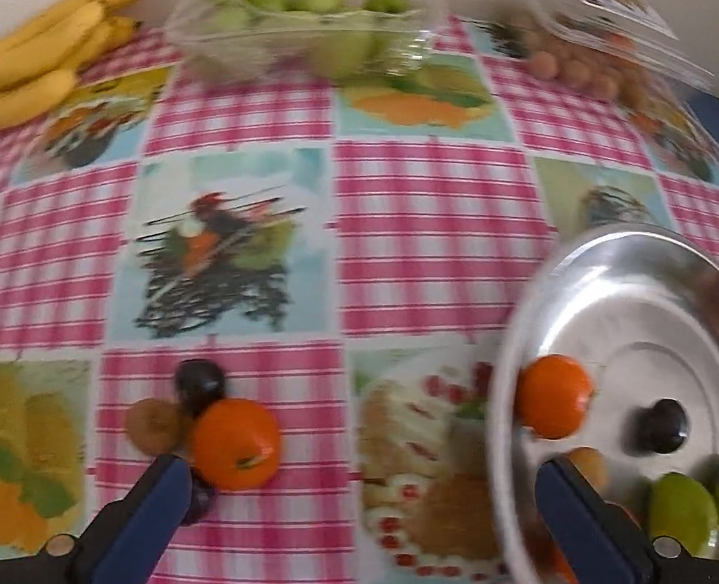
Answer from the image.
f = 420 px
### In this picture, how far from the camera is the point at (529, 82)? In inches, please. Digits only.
11.7

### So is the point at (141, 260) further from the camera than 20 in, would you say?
no

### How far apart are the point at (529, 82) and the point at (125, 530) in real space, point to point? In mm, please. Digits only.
374

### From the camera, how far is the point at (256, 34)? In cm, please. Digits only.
21.4

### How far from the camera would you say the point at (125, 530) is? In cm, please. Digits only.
6.5

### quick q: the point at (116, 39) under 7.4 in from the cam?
no

